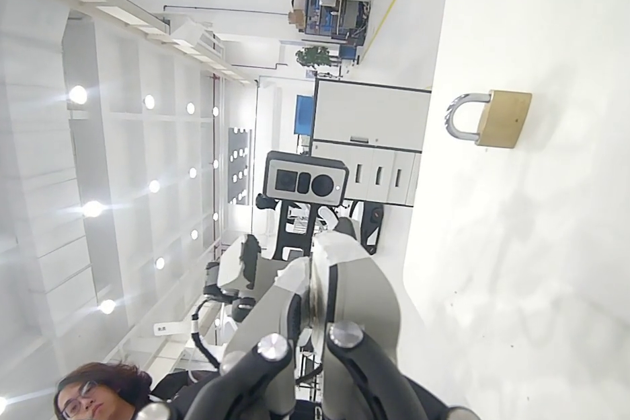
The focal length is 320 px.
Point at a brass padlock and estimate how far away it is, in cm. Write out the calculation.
Pixel: (503, 116)
Endpoints: (485, 146), (489, 92)
Apparent span = sqrt((489 - 485)**2 + (146 - 92)**2) = 54 px
Physical span ~ 4.2 cm
Distance = focal length * physical span / apparent span = 320 * 4.2 / 54 = 24.9 cm
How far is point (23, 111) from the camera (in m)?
3.044
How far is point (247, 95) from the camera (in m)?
5.945
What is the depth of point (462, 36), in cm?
37.2
